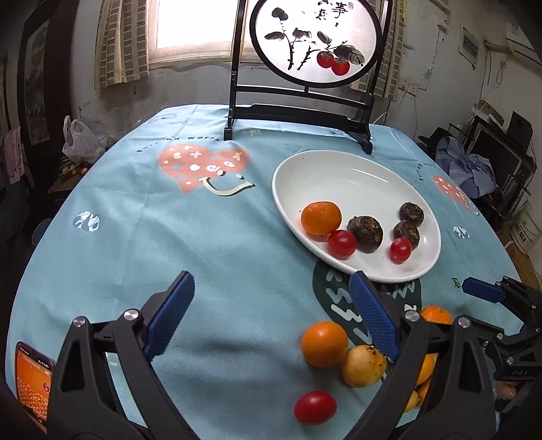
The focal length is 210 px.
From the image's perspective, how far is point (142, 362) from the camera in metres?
0.043

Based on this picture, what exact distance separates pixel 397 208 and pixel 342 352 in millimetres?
260

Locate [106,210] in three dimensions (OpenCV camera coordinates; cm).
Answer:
(-22.3, -0.6, 21.8)

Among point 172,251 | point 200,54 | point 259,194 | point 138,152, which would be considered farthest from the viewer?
point 200,54

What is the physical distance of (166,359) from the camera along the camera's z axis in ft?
0.405

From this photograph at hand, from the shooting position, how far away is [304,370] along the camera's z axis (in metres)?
0.133

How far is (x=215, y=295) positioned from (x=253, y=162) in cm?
23.0

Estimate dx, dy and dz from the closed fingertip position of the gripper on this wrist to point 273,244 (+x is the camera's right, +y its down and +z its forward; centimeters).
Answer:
(0.3, -0.2, 9.6)

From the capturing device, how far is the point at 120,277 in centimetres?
16.5

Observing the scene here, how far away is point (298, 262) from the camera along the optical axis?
213 mm

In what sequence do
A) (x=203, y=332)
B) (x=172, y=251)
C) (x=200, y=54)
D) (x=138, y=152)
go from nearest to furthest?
(x=203, y=332)
(x=172, y=251)
(x=138, y=152)
(x=200, y=54)

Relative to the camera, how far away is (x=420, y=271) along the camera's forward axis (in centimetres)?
17.7

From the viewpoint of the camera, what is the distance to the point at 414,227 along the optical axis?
0.765ft

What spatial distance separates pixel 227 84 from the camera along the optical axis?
2.989 feet

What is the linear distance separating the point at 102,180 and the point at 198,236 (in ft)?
0.693

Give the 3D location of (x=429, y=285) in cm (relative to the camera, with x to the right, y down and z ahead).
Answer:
(20.2, 9.1, 19.9)

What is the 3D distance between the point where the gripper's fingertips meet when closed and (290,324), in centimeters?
7.3

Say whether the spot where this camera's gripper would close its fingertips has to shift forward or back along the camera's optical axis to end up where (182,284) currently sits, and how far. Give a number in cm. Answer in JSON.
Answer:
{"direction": "back", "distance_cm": 3.4}

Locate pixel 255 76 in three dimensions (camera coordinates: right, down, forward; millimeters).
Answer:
(-78, -708, 899)

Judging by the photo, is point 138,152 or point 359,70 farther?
point 359,70

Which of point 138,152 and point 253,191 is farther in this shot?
point 138,152

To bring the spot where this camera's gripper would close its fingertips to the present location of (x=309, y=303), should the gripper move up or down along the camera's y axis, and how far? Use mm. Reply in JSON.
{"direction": "down", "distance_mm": 48}

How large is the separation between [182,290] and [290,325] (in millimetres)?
109

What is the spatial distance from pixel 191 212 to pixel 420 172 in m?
0.515

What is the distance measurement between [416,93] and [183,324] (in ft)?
5.079

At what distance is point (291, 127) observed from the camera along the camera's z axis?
1.654 feet

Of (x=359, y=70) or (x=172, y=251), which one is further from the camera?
(x=359, y=70)
